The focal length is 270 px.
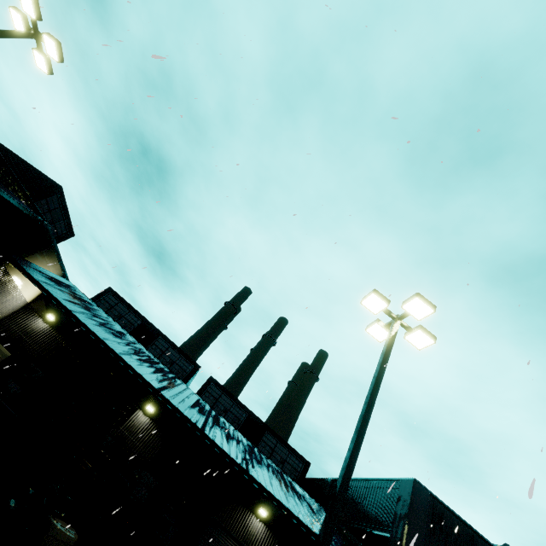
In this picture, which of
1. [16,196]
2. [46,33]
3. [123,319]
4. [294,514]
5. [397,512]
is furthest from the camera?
[123,319]

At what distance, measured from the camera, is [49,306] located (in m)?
19.0

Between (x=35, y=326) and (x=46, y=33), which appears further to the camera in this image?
(x=35, y=326)

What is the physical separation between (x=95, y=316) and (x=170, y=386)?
6316mm

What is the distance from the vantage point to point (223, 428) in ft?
54.7

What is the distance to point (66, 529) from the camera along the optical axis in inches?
264

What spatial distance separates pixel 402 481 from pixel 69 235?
91.5 ft

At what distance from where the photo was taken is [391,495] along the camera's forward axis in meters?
14.8

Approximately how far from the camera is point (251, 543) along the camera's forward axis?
52.4ft

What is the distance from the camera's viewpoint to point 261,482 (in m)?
13.0

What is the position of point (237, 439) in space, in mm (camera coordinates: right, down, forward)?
(-2186, 10300, 16859)

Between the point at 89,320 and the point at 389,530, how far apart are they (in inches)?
742

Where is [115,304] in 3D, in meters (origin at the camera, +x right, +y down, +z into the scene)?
(-13.74, 2.79, 23.83)

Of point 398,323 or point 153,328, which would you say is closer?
point 398,323

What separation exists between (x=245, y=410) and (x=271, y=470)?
6.57 m

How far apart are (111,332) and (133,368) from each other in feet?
14.4

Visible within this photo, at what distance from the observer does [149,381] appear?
1351cm

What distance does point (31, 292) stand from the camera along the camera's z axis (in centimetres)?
1822

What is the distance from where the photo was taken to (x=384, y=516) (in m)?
14.3

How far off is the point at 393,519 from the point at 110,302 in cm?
2456

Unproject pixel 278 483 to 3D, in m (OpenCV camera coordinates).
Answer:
(0.31, 11.71, 15.20)

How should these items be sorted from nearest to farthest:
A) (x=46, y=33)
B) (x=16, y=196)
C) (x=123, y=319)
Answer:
(x=46, y=33), (x=16, y=196), (x=123, y=319)
